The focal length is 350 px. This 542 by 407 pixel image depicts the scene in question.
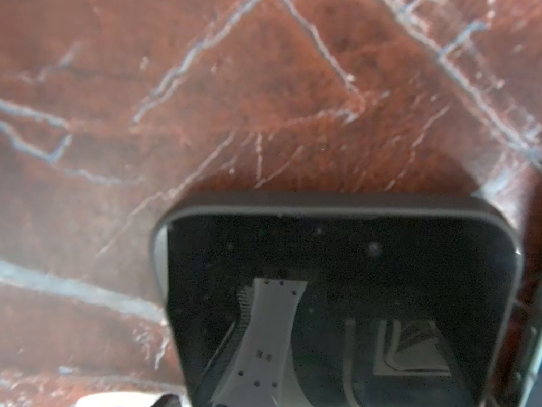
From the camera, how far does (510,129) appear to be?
6.0 cm

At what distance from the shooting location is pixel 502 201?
2.61 inches

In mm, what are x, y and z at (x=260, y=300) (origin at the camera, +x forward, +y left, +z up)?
(78, 1, -20)

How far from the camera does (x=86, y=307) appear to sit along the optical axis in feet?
0.31

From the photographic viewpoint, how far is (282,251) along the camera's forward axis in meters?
0.07

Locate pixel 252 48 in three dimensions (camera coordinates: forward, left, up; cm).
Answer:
(6.3, 0.3, 2.5)

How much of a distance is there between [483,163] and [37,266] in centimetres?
9.9

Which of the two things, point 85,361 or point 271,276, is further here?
point 85,361

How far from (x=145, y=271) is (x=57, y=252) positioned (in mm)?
19

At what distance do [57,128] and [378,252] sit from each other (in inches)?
2.56

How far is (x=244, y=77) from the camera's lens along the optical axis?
0.07 m

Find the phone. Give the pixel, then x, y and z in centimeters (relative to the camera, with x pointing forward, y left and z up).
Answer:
[339, 315], at (7.6, -1.6, -2.3)

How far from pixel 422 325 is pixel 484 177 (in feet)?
0.11

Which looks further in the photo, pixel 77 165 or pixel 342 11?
pixel 77 165

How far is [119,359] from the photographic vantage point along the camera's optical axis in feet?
0.33

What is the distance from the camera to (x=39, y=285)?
0.306 ft

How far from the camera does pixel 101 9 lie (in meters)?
0.07

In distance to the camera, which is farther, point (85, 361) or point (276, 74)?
point (85, 361)
